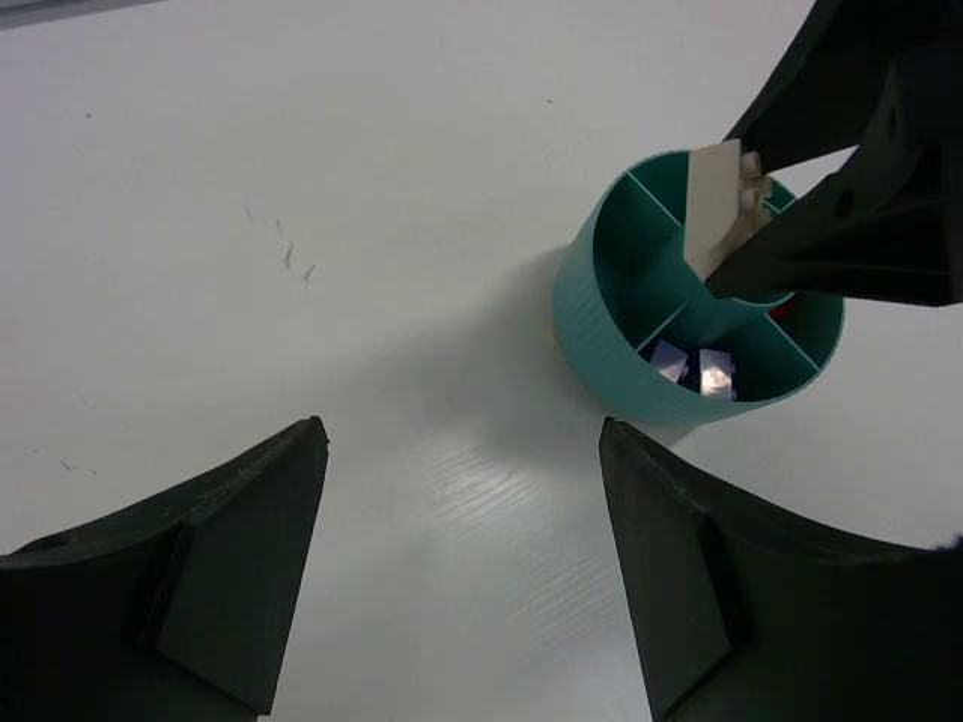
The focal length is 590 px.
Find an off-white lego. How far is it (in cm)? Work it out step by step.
Location: (727, 191)
Edge pixels: (686, 207), (768, 211)
Size in the image = sqrt((768 - 686)**2 + (211 - 207)**2) = 82 px
Real size ~ 3.2 cm
Distance = focal length * real size / size in the image = 590 * 3.2 / 82 = 23.0 cm
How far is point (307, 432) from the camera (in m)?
0.139
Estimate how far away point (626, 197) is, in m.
0.332
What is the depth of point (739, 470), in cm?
38.1
